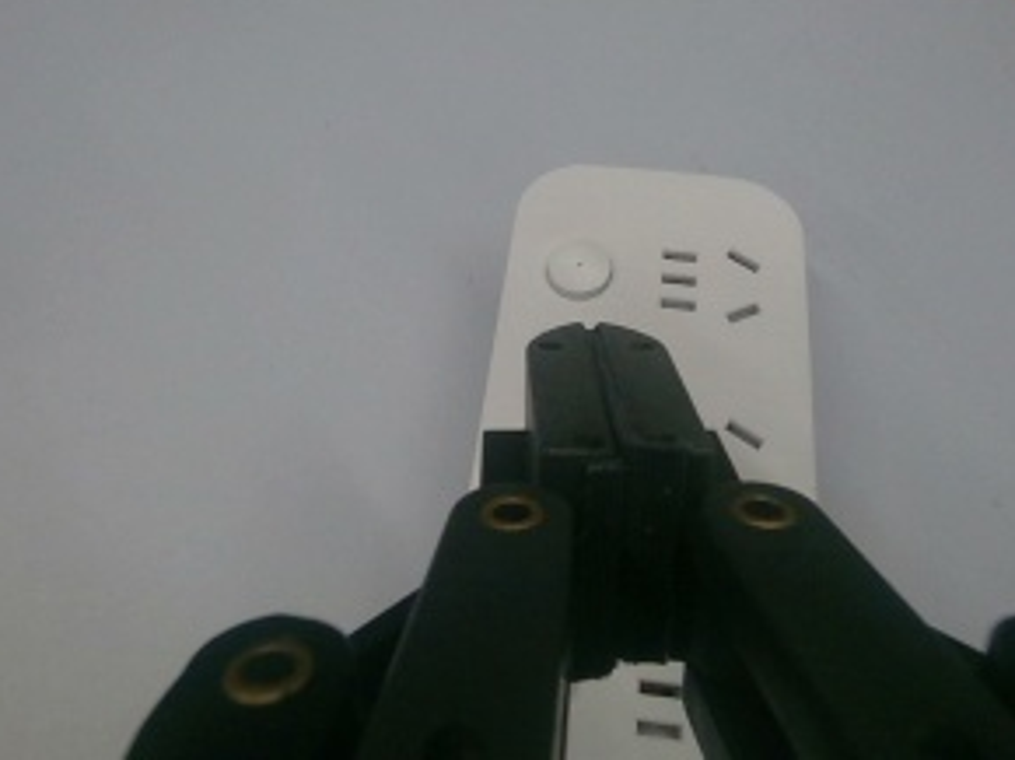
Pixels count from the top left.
Can you estimate how wide the round button actually is? Measure in meters.
approximately 0.014 m

How far back from the lens is the round button? Measure in meters.
approximately 0.171 m

